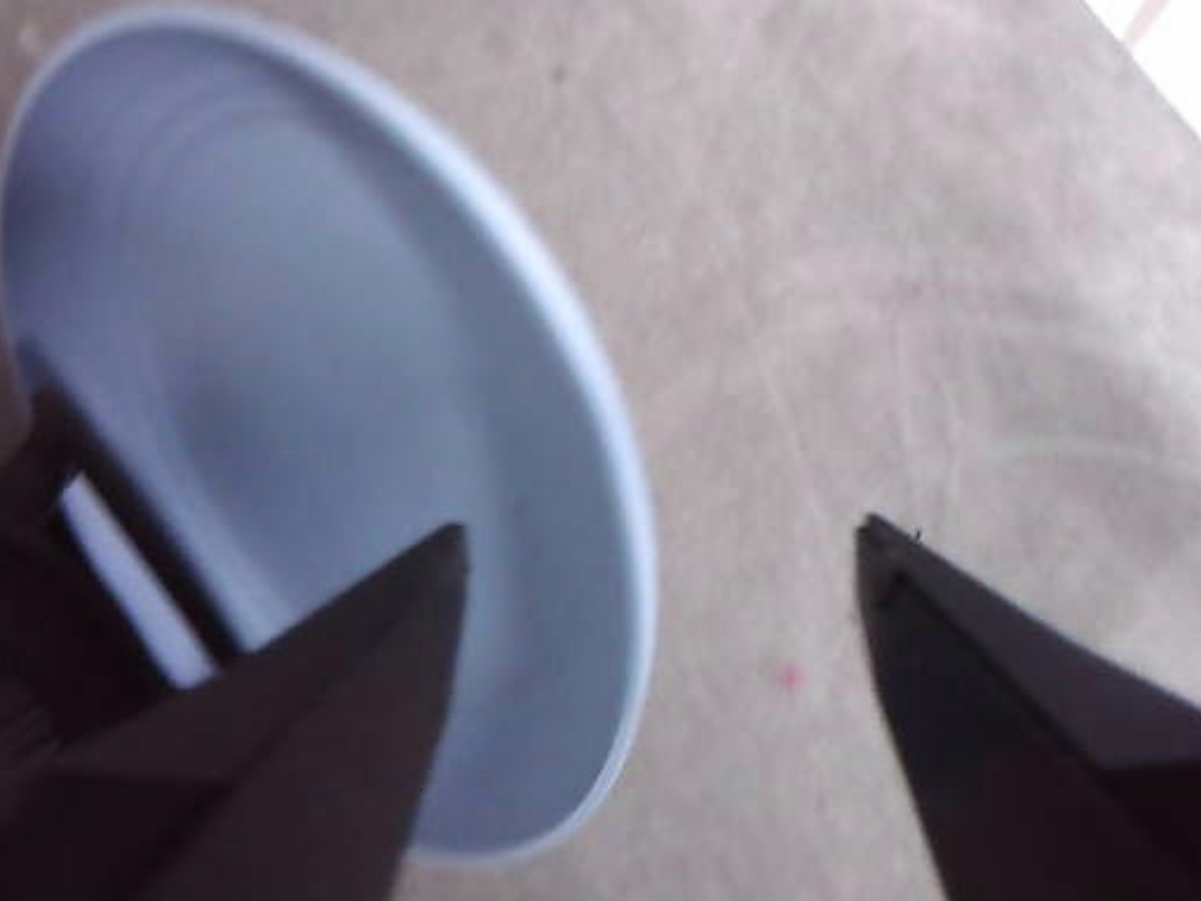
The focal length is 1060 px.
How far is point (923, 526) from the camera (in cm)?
44.8
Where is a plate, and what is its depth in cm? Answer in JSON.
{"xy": [296, 364], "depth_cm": 25.3}
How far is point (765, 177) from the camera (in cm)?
49.0
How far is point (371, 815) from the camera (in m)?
0.100
